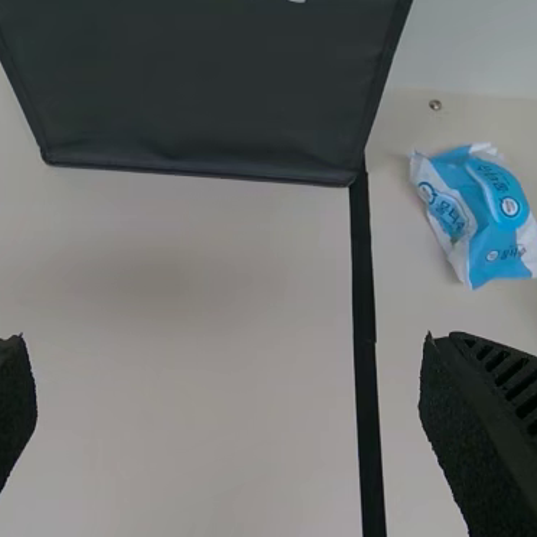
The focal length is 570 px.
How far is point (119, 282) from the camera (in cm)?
47.8
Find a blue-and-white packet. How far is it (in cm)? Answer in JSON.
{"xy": [479, 217], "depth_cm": 46.5}
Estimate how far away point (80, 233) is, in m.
0.495
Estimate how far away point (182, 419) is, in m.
0.433
